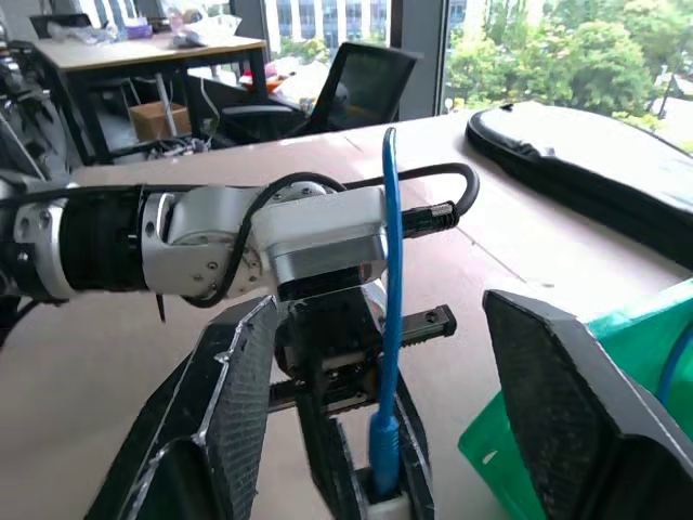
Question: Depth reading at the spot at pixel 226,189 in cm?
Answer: 24.1

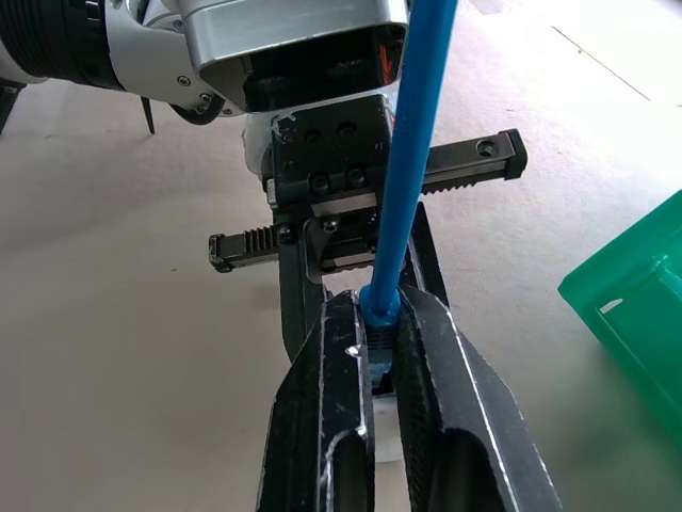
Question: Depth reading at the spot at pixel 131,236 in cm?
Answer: 21.0

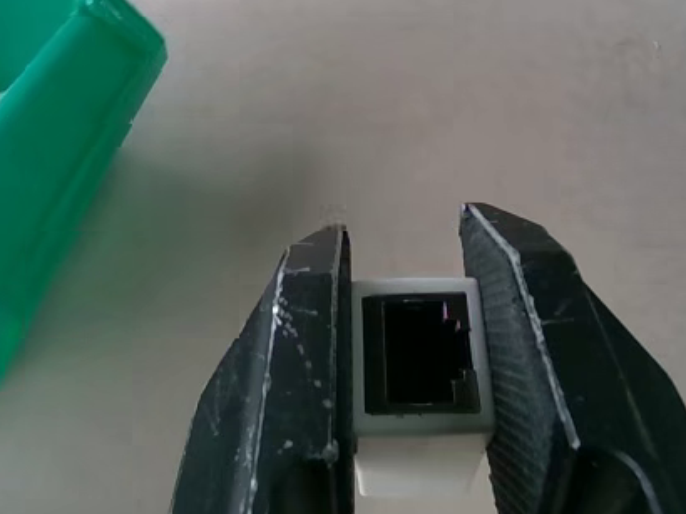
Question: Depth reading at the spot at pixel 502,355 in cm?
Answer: 7.4

